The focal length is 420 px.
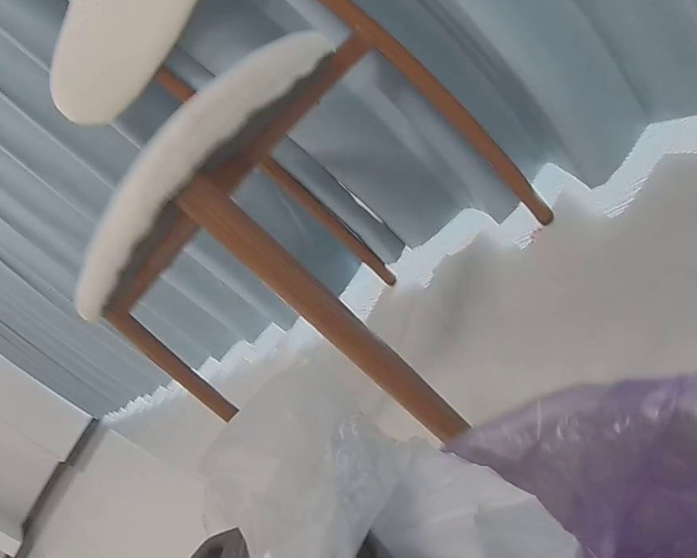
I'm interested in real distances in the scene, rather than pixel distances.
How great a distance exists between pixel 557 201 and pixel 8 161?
131.2 centimetres

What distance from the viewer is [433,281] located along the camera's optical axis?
2.554ft

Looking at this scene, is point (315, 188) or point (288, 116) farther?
point (315, 188)

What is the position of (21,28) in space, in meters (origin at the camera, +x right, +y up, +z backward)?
(-0.611, 0.506, -0.610)

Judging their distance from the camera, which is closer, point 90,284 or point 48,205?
point 90,284

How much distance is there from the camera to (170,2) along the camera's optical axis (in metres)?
0.516

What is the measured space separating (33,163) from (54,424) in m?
2.602

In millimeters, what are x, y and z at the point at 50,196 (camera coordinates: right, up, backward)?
(-819, 248, -1000)

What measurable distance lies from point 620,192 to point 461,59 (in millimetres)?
295

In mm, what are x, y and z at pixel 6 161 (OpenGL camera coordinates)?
(-934, 351, -932)

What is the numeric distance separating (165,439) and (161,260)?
1230 millimetres

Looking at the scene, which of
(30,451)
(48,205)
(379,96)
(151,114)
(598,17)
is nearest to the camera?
(598,17)

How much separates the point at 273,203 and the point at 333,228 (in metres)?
0.131

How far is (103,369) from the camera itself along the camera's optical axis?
1.893 metres

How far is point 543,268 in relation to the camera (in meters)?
0.583

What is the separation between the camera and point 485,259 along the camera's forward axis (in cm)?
70.4

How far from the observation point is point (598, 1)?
1.459ft

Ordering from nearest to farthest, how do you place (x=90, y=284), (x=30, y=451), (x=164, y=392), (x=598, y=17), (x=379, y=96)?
(x=90, y=284) < (x=598, y=17) < (x=379, y=96) < (x=164, y=392) < (x=30, y=451)

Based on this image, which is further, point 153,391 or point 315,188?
point 153,391

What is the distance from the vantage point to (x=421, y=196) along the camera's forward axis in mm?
765

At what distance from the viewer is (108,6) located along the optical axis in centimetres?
51.3

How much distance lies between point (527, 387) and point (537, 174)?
374 millimetres

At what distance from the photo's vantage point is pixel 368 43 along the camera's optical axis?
0.502 metres
